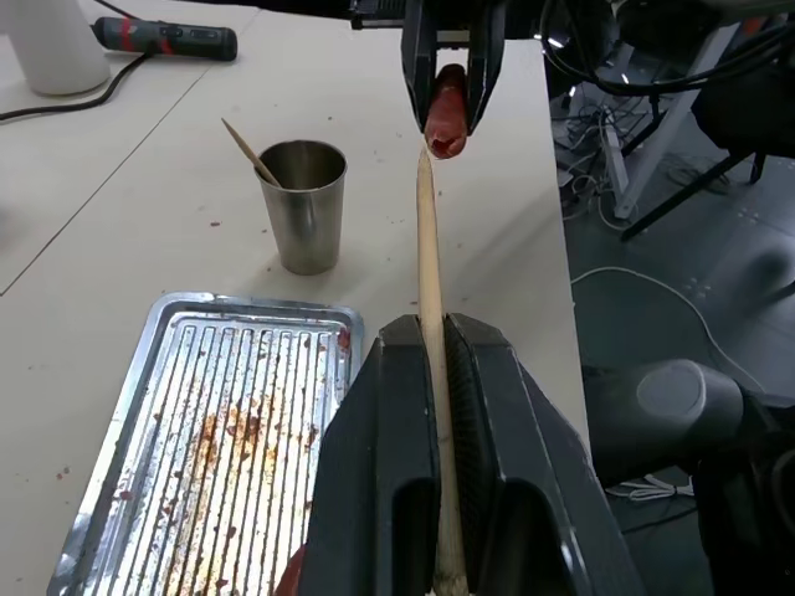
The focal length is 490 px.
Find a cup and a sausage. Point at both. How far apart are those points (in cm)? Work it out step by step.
Cup: pixel (304, 205), depth ≈ 31.4 cm
Sausage: pixel (447, 118), depth ≈ 17.4 cm
Gap in the image plane ≈ 7.7 cm
Depth gap = 31.4 - 17.4 = 14.0 cm
Distance = √(gap in the image plane² + depth gap²) = √(7.7² + 14.0²) = 16.0 cm
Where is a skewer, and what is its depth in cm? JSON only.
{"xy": [431, 286], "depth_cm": 10.2}
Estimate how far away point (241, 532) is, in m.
0.239
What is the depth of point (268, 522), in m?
0.243
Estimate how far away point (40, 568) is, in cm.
22.3
